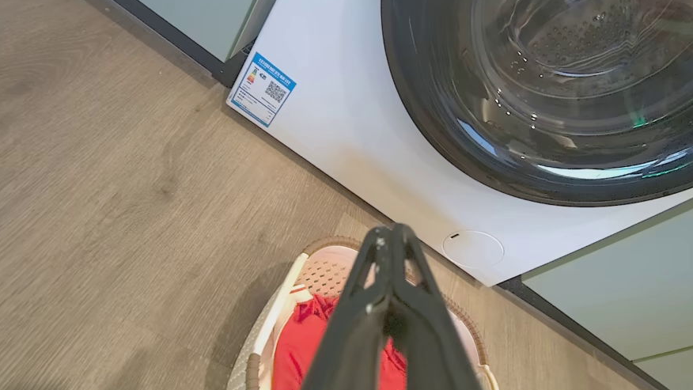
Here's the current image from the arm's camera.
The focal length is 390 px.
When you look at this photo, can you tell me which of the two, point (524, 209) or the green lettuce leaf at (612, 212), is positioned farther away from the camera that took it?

This image doesn't seem to have a green lettuce leaf in it.

